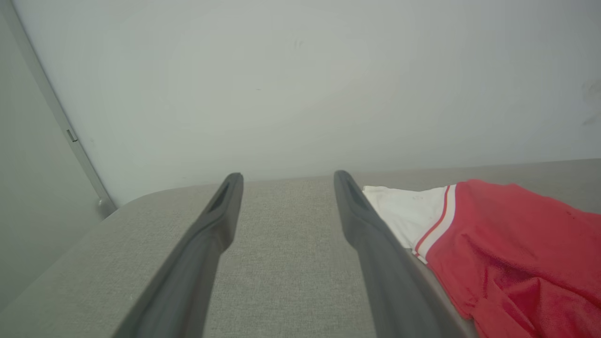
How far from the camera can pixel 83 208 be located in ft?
2.074

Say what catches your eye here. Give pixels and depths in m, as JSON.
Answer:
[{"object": "garment", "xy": [507, 244], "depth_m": 0.214}]

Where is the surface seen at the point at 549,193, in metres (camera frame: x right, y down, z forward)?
(0.377, 0.048, 0.330)

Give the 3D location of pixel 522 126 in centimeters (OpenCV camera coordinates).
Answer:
(58.0, -9.2, 57.6)

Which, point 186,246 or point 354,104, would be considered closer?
point 186,246

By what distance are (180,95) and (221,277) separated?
0.486 metres

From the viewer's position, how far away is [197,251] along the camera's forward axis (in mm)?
70

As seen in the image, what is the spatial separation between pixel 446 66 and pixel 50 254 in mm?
1062

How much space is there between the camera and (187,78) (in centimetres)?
55.8

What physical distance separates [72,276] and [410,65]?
71.8 cm

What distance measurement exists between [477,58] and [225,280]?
673 millimetres

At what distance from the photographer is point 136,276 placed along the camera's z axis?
0.899 ft

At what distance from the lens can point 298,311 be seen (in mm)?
215

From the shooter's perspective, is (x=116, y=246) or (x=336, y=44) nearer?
(x=116, y=246)

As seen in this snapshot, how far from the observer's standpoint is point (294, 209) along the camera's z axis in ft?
1.186

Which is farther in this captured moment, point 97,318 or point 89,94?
point 89,94

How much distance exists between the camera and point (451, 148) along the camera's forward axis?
60.7cm

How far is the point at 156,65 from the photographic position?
0.548 metres
